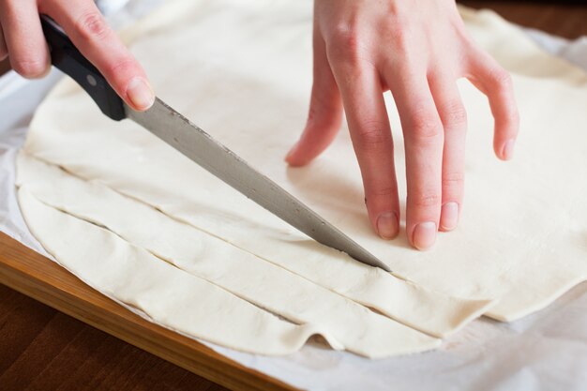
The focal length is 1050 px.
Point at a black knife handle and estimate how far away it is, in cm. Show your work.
Position in the image: (81, 69)
Edge pixels: (40, 17), (123, 118)
Size in the image = sqrt((123 - 40)^2 + (118 - 17)^2) = 131 px
True size: about 6.6 cm
Distance from the camera = focal length * true size / size in the image = 1050 * 6.6 / 131 = 52.9 cm
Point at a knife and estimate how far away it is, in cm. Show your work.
Position in the image: (201, 147)
Edge pixels: (43, 32), (389, 271)
Size in the image = sqrt((389 - 43)^2 + (271 - 32)^2) = 421 px
True size: about 20.8 cm
Distance from the camera = focal length * true size / size in the image = 1050 * 20.8 / 421 = 51.9 cm
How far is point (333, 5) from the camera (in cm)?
53.7
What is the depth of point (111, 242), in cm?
52.4
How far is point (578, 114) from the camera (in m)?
0.600
